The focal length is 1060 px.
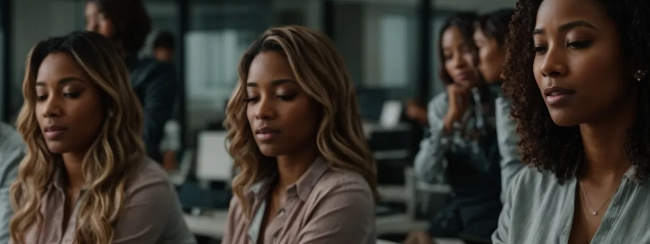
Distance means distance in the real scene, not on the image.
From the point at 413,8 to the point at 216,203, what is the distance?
143 inches

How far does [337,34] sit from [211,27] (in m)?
1.19

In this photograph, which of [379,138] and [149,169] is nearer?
[149,169]

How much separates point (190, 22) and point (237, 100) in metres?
7.02

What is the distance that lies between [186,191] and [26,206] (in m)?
2.38

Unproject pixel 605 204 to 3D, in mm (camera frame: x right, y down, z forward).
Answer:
(438, 129, 1666)

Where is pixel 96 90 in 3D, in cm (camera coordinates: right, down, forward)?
(-56, -8, 255)

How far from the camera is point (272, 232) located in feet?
7.75

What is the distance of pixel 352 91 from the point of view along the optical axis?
2.40 meters

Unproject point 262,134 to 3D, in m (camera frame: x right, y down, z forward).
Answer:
(-0.14, 0.03, 2.30)

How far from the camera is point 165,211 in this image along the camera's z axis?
253 cm

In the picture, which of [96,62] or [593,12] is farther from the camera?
[96,62]

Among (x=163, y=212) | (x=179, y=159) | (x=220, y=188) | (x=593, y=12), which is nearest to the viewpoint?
(x=593, y=12)

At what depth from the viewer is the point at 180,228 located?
8.62 ft

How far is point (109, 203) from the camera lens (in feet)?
8.07

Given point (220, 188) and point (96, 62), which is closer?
point (96, 62)

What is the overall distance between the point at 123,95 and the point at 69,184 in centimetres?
27

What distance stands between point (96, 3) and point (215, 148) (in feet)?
5.43

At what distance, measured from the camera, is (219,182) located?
6.09 meters

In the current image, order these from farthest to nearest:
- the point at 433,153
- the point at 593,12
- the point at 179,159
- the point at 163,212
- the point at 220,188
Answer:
the point at 179,159 > the point at 220,188 > the point at 433,153 > the point at 163,212 > the point at 593,12

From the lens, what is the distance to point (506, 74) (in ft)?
5.93

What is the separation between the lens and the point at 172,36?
8.41 meters

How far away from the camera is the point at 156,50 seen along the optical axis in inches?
321
